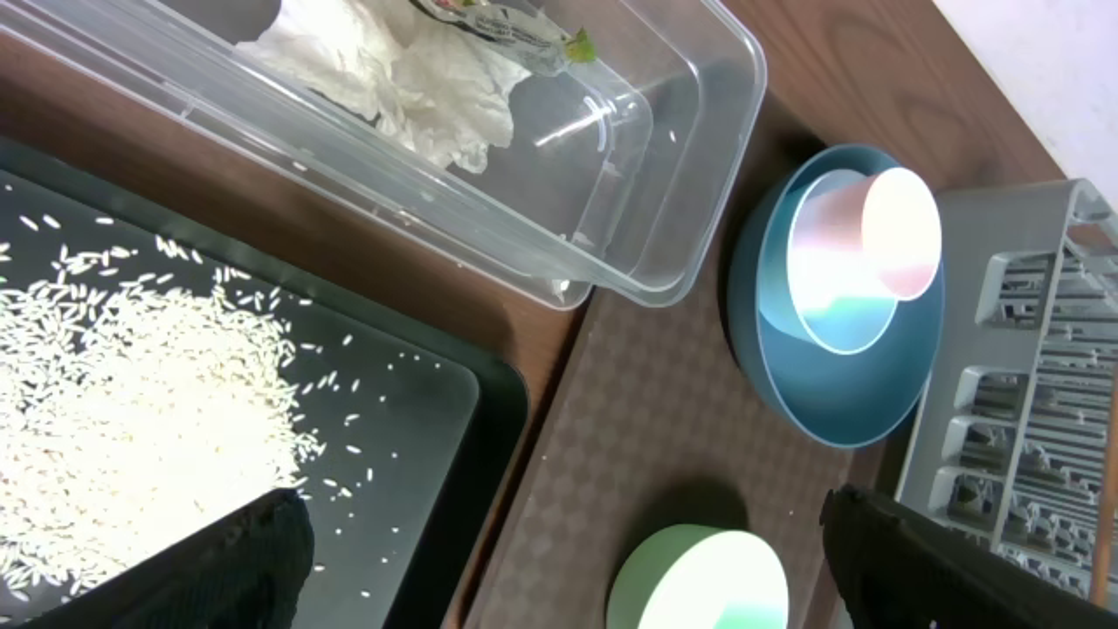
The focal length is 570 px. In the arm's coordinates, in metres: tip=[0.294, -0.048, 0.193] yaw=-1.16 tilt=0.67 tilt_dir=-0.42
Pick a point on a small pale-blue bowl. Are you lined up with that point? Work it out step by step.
Small pale-blue bowl: pixel (844, 395)
Where the gripper would land, going straight down: (347, 377)
Gap right in the picture ≈ 0.339 m
Gap up in the picture ≈ -0.029 m
Picture right, in the arm's axes = (cos(yaw), sin(yaw)) = (cos(-1.16), sin(-1.16)) = (0.399, -0.917)
Picture up, in the arm's axes = (-sin(yaw), cos(yaw)) = (0.917, 0.399)
Move = gap right · picture right + gap up · picture up = 0.339 · (0.399, -0.917) + (-0.029) · (0.917, 0.399) = (0.109, -0.322) m
New position = tip + move = (0.294, -0.048) + (0.109, -0.322) = (0.403, -0.370) m
Length of the move = √(0.109² + (-0.322)²) = 0.340 m
Lined up (within 0.02 m)? 0.340 ≥ 0.02, so no
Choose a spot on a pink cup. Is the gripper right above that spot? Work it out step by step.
Pink cup: pixel (867, 236)
Where the gripper would land, going straight down: (347, 377)
Gap right in the picture ≈ 0.255 m
Gap up in the picture ≈ 0.074 m
Picture right, in the arm's axes = (cos(yaw), sin(yaw)) = (cos(-1.16), sin(-1.16)) = (0.399, -0.917)
Picture up, in the arm's axes = (-sin(yaw), cos(yaw)) = (0.917, 0.399)
Move = gap right · picture right + gap up · picture up = 0.255 · (0.399, -0.917) + 0.074 · (0.917, 0.399) = (0.170, -0.204) m
New position = tip + move = (0.294, -0.048) + (0.170, -0.204) = (0.464, -0.252) m
Length of the move = √(0.170² + (-0.204)²) = 0.266 m
Lined up (within 0.02 m)? 0.266 ≥ 0.02, so no
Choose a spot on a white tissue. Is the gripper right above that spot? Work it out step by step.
White tissue: pixel (393, 63)
Where the gripper would land, going straight down: (347, 377)
Gap right in the picture ≈ 0.012 m
Gap up in the picture ≈ 0.137 m
Picture right, in the arm's axes = (cos(yaw), sin(yaw)) = (cos(-1.16), sin(-1.16)) = (0.399, -0.917)
Picture up, in the arm's axes = (-sin(yaw), cos(yaw)) = (0.917, 0.399)
Move = gap right · picture right + gap up · picture up = 0.012 · (0.399, -0.917) + 0.137 · (0.917, 0.399) = (0.130, 0.044) m
New position = tip + move = (0.294, -0.048) + (0.130, 0.044) = (0.424, -0.004) m
Length of the move = √(0.130² + 0.044²) = 0.137 m
Lined up (within 0.02 m)? 0.137 ≥ 0.02, so no
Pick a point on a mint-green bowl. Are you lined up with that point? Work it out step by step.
Mint-green bowl: pixel (701, 577)
Where the gripper would land, going straight down: (347, 377)
Gap right in the picture ≈ 0.220 m
Gap up in the picture ≈ -0.144 m
Picture right, in the arm's axes = (cos(yaw), sin(yaw)) = (cos(-1.16), sin(-1.16)) = (0.399, -0.917)
Picture up, in the arm's axes = (-sin(yaw), cos(yaw)) = (0.917, 0.399)
Move = gap right · picture right + gap up · picture up = 0.220 · (0.399, -0.917) + (-0.144) · (0.917, 0.399) = (-0.044, -0.259) m
New position = tip + move = (0.294, -0.048) + (-0.044, -0.259) = (0.250, -0.307) m
Length of the move = √((-0.044)² + (-0.259)²) = 0.263 m
Lined up (within 0.02 m)? 0.263 ≥ 0.02, so no
